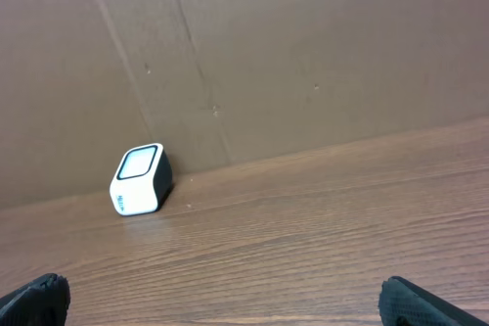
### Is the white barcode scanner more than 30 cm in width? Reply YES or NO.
NO.

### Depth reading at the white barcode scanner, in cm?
55.5 cm.

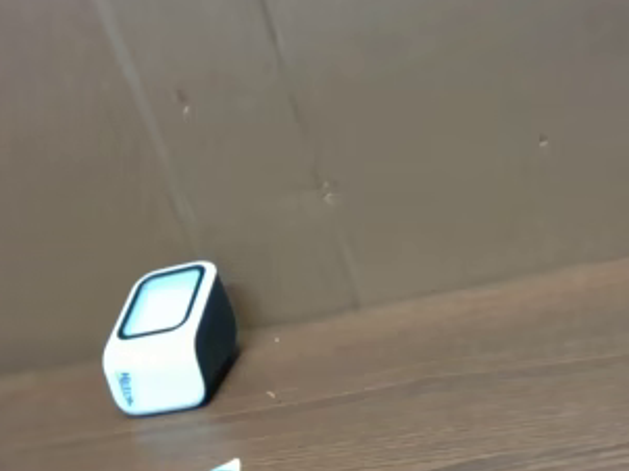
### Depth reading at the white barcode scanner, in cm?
55.5 cm.

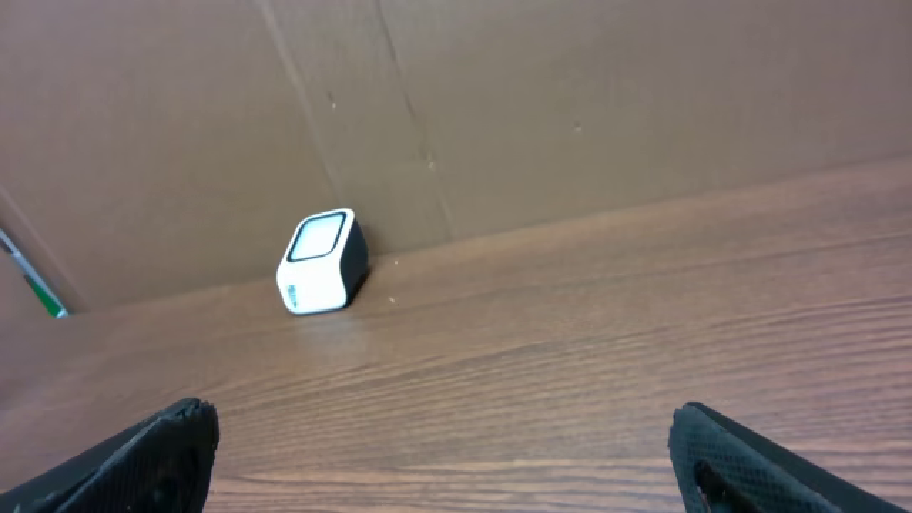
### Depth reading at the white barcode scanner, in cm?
55.5 cm.

